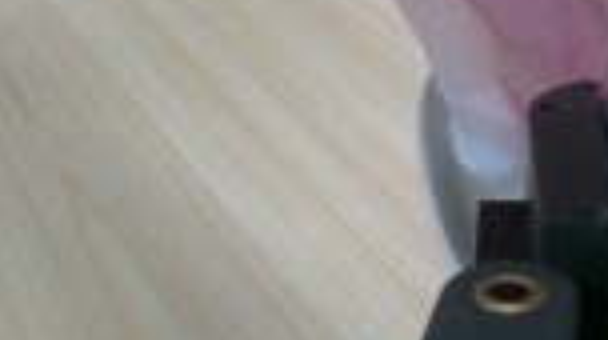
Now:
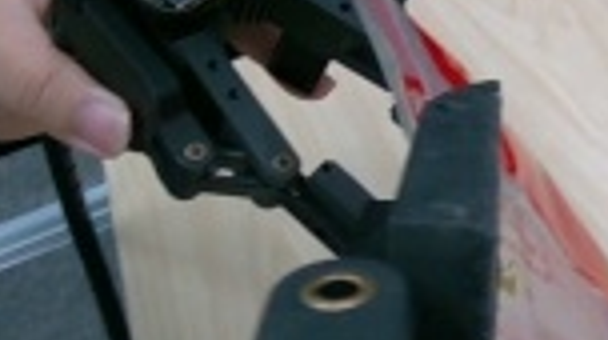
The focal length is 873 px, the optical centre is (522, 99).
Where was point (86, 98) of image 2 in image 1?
out of view
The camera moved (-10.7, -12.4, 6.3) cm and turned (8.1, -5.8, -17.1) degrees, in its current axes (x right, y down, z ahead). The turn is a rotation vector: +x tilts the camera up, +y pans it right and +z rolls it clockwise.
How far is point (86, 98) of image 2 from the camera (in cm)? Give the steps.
Match in image 1: out of view, so can't triangulate
Estimated depth: about 23.0 cm
